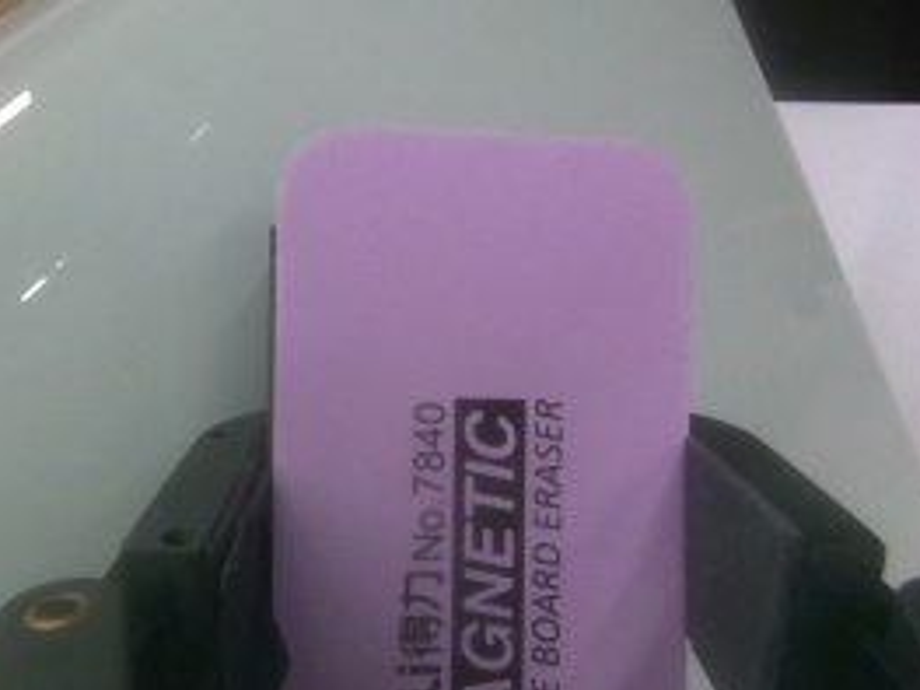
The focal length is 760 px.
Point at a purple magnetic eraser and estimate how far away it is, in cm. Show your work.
Location: (480, 380)
Edge pixels: (273, 484), (678, 487)
Apparent size = sqrt((678 - 273)^2 + (487 - 484)^2) = 405 px
Physical size ≈ 4.4 cm
Distance from the camera = focal length * physical size / apparent size = 760 * 4.4 / 405 = 8.3 cm
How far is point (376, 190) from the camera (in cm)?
8.3
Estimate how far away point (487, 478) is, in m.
0.081
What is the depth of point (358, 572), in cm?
8.0
